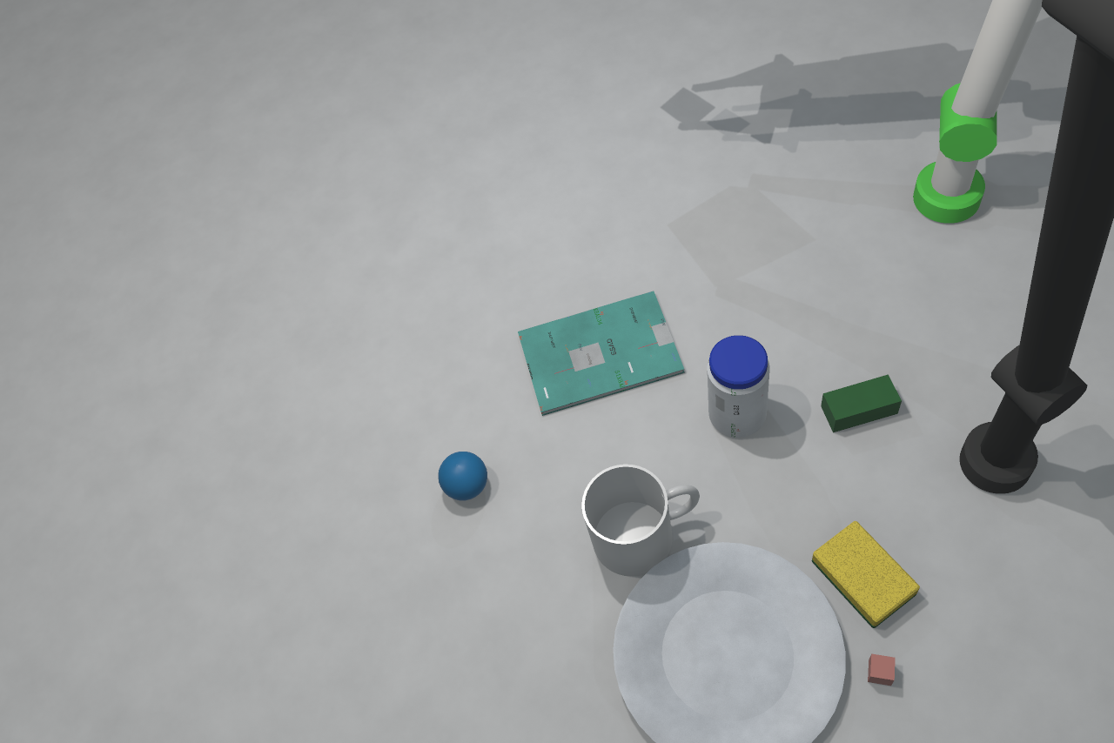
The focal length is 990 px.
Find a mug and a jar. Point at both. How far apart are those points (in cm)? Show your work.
Mug: pixel (632, 517), depth ≈ 111.4 cm
Jar: pixel (738, 385), depth ≈ 104.7 cm
Gap across the image ≈ 18.3 cm
Depth gap = 111.4 − 104.7 = 6.7 cm
Distance = √(gap across the image² + depth gap²) = √(18.3² + 6.7²) = 19.5 cm
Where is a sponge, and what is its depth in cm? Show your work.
Position in the image: (865, 574)
Edge pixels: (833, 538), (897, 608)
Apparent size = √((897 − 833)² + (608 − 538)²) = 95 px
True size ≈ 9.3 cm
Depth = focal length × true size / apparent size = 990 × 9.3 / 95 = 96.9 cm
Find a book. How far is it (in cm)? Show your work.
Position in the image: (600, 352)
Edge pixels: (530, 373), (669, 331)
Apparent size = √((669 − 530)² + (373 − 331)²) = 145 px
True size ≈ 17.9 cm
Depth = focal length × true size / apparent size = 990 × 17.9 / 145 = 122.2 cm
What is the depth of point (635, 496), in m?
1.108
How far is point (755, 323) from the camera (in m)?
1.225
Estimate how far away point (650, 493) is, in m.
1.083
